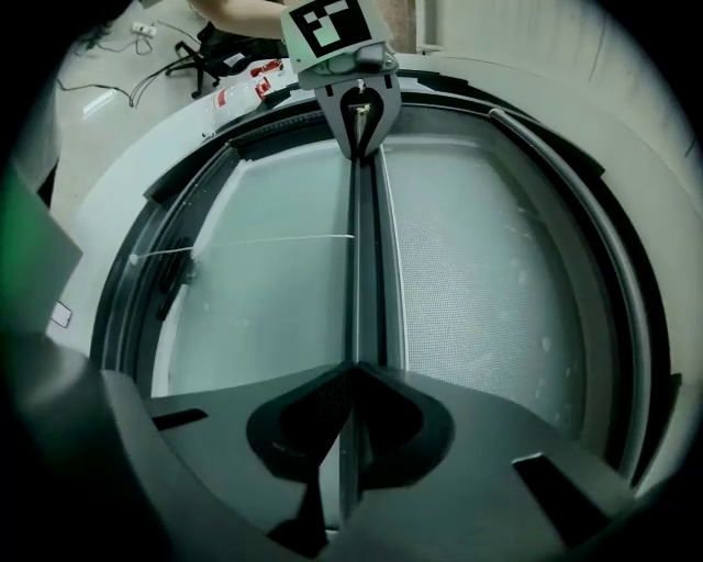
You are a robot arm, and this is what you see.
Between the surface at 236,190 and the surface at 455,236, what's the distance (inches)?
19.2
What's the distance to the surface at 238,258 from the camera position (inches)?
9.4
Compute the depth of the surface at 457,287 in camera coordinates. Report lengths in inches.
7.1
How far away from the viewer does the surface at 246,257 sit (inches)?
9.3
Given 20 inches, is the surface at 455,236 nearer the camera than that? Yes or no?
yes
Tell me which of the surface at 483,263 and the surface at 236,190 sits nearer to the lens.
surface at 483,263
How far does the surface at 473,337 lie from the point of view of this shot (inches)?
6.0
